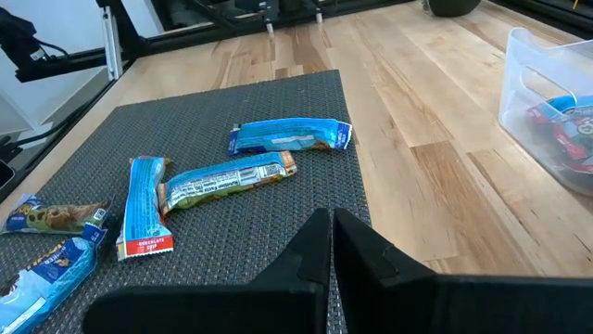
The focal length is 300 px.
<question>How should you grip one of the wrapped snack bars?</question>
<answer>Gently, across its middle, without crushing it.</answer>
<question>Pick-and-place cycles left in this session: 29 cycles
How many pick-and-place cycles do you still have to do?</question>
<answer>29 cycles</answer>
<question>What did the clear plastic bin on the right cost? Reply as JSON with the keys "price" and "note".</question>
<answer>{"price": null, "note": "The price can't be told from the photo."}</answer>
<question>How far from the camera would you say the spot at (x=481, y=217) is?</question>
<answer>Somewhere near 0.215 m.</answer>
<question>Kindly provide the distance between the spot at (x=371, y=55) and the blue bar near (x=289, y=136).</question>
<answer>Estimated: 0.247 m.</answer>
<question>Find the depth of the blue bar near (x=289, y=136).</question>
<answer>Around 0.297 m.</answer>
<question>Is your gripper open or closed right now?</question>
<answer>My gripper looks closed, with its two dark fingers together.</answer>
